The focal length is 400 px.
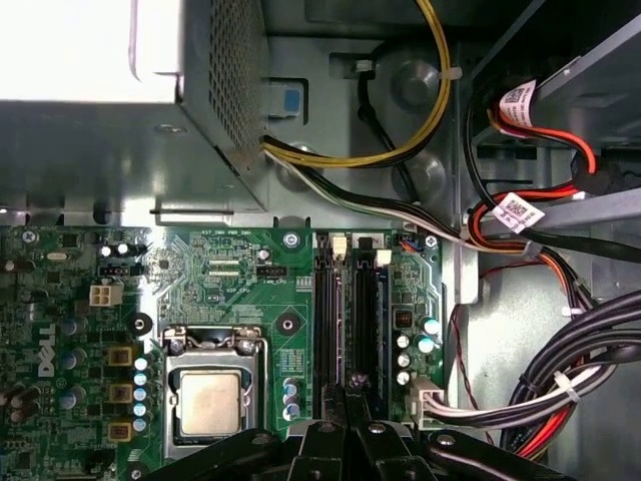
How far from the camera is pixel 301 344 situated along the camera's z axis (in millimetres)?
204

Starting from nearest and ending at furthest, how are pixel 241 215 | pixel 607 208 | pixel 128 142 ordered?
pixel 128 142 < pixel 607 208 < pixel 241 215

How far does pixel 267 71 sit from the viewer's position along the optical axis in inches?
8.27

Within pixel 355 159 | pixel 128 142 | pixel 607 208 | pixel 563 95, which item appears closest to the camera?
pixel 128 142

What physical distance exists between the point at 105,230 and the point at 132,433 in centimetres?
10.2

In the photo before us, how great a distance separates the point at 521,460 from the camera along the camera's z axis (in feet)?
0.30

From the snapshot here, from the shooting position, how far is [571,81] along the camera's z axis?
13.7cm

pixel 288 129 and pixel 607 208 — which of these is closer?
pixel 607 208

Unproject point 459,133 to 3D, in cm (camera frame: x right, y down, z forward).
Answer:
(7.6, -6.1, 21.7)

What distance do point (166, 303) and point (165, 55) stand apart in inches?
6.27

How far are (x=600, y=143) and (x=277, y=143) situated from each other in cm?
17.0

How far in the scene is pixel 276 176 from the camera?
216 millimetres

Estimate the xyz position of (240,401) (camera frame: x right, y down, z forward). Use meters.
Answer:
(-0.040, 0.077, 0.195)

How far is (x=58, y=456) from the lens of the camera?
0.20m

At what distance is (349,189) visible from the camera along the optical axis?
0.22 m

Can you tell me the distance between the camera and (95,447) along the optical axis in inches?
7.73

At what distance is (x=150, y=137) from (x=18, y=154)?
0.04m

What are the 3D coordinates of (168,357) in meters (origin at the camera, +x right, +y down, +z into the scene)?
(-0.075, 0.055, 0.194)

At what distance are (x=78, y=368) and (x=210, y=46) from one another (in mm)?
184

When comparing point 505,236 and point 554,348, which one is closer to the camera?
point 554,348

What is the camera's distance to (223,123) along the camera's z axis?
100 mm

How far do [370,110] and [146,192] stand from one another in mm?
127

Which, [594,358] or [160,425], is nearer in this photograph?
[594,358]
